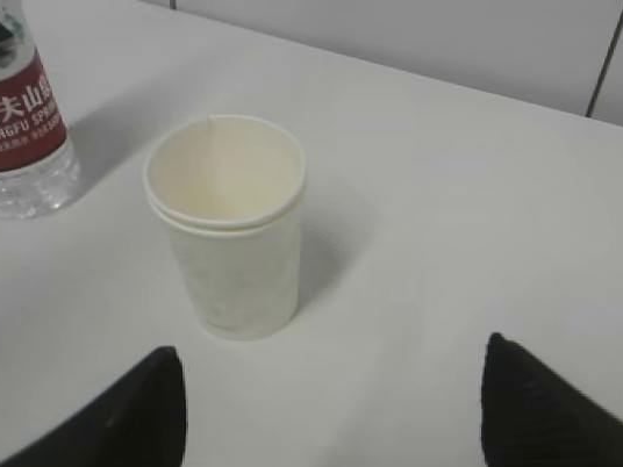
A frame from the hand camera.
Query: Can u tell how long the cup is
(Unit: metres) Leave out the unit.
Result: 0.102
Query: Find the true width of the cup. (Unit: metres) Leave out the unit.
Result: 0.055
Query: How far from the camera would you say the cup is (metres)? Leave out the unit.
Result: 0.210
